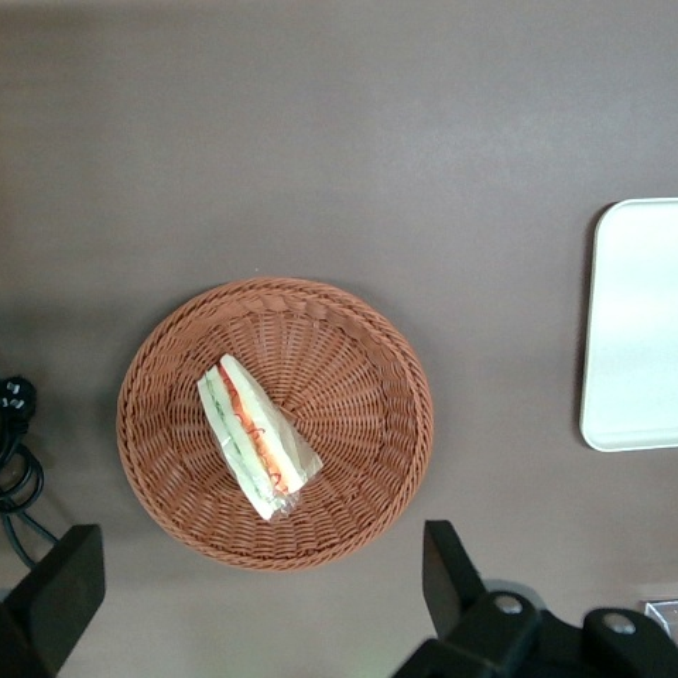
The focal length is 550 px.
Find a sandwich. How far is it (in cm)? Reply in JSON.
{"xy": [254, 452], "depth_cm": 46.4}
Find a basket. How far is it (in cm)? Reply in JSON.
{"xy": [359, 382], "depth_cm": 54.5}
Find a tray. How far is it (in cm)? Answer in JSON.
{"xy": [668, 325], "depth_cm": 57.0}
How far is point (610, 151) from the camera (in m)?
0.522
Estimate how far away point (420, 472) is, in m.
0.529
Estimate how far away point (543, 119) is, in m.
0.510
